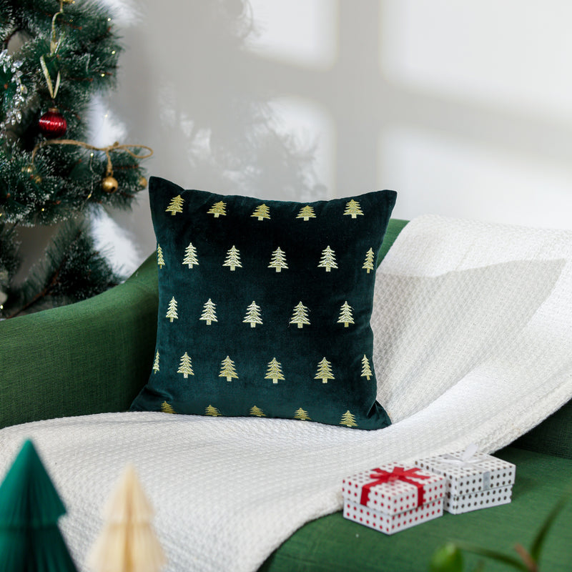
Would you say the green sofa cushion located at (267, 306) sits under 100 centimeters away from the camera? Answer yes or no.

No.

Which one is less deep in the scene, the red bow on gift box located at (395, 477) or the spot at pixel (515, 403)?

The red bow on gift box located at (395, 477).

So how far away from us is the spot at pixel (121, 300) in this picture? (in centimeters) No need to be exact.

Approx. 223 centimeters.

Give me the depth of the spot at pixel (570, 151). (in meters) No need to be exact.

Approx. 2.45 meters.

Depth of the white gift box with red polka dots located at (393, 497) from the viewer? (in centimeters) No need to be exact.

Approx. 151 centimeters.

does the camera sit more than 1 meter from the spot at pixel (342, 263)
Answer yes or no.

Yes.

